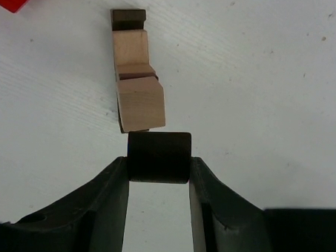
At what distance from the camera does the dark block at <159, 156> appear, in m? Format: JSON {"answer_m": 0.149}
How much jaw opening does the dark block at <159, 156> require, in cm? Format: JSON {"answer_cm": 3.3}
